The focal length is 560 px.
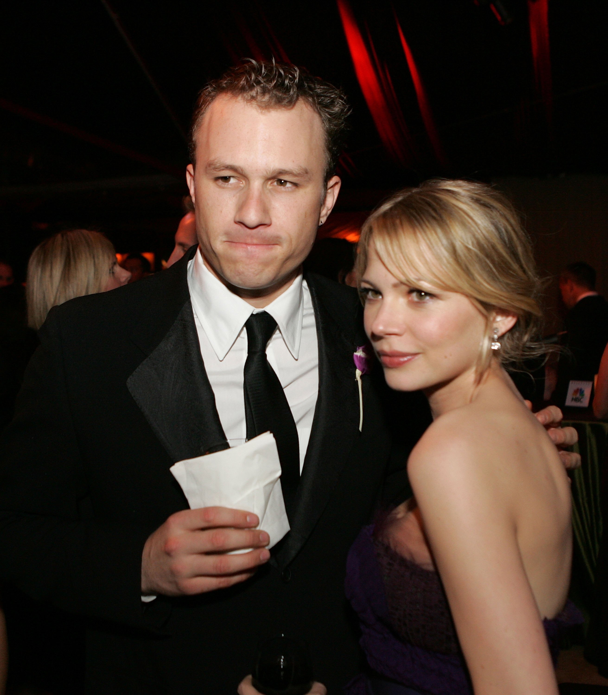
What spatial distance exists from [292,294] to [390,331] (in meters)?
0.39

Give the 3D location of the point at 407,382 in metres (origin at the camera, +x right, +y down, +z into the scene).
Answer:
(0.25, 0.08, 1.32)

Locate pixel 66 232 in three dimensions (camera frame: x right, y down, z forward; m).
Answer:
(-1.36, -0.66, 3.20)

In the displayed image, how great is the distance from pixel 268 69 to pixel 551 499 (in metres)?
1.25

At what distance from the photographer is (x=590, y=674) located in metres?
3.33

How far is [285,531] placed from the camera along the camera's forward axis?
3.77ft

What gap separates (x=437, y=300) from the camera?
1.30 metres

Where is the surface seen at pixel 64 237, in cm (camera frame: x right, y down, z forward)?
(-136, -62, 316)

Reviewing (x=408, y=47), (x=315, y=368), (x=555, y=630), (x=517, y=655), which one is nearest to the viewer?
(x=517, y=655)

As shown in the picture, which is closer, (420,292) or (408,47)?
(420,292)

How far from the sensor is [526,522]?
1109 mm

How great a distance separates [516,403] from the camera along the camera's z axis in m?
1.28

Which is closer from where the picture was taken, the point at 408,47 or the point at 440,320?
the point at 440,320

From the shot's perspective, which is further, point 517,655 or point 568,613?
point 568,613

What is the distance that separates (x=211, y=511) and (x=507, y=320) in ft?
2.74

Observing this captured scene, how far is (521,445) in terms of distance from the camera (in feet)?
3.83

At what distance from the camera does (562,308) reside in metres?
7.88

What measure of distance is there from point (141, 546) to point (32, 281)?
2316mm

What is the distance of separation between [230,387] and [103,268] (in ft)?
6.59

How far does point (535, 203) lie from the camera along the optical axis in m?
9.44

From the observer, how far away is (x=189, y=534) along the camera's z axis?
1071 millimetres

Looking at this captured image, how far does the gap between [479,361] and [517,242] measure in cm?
31

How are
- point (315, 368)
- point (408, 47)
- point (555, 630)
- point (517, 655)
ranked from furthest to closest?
point (408, 47) > point (315, 368) > point (555, 630) > point (517, 655)
